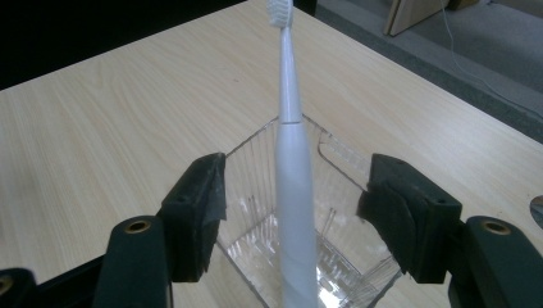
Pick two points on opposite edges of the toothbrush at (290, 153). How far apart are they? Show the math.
True size ≈ 2.1 cm
Edge pixels: (276, 155), (309, 152)
Apparent size = √((309 − 276)² + (155 − 152)²) = 33 px
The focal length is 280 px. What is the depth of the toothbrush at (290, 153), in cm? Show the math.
Distance = focal length × true size / apparent size = 280 × 2.1 / 33 = 17.8 cm
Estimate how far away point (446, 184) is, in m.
0.28
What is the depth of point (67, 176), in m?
0.29
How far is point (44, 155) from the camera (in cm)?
31.0
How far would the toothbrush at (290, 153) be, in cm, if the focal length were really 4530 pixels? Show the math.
Distance = focal length × true size / apparent size = 4530 × 2.1 / 33 = 288.3 cm
